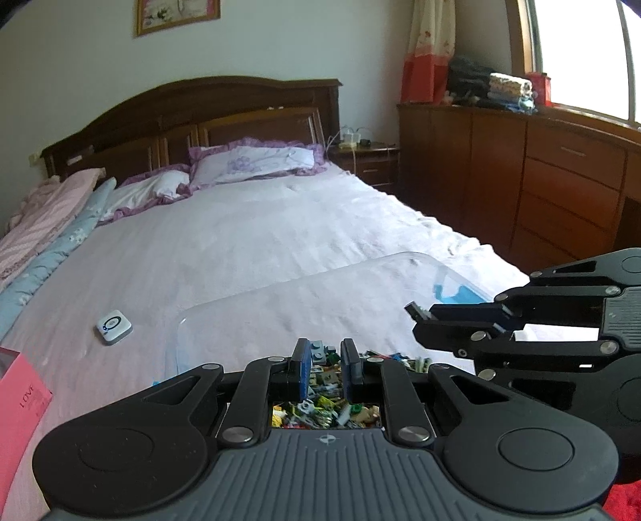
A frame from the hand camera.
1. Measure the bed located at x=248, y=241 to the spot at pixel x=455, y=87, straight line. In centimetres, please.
171.3
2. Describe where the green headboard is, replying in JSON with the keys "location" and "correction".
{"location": "at the far end of the bed, against the wall", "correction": "the headboard is dark brown, not green"}
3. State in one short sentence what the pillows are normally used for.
They are normally used to support the head while sleeping or resting.
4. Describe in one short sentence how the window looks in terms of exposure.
The window is overexposed, appearing as almost pure white.
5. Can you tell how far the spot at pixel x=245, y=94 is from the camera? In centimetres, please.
158.4
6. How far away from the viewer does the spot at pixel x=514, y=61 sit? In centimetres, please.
122.7
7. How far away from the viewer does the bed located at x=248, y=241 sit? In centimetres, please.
75.4
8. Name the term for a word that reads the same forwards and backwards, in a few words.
A palindrome
